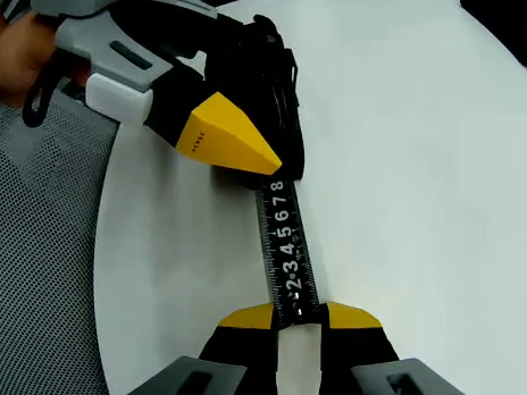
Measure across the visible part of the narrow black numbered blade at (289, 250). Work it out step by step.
Physical size ≈ 2.3 cm
Edge pixels: (264, 256), (307, 247)
Apparent size = sqrt((307 - 264)^2 + (256 - 247)^2) = 44 px
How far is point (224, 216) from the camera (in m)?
0.159
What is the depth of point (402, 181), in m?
0.155
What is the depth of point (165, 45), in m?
0.137
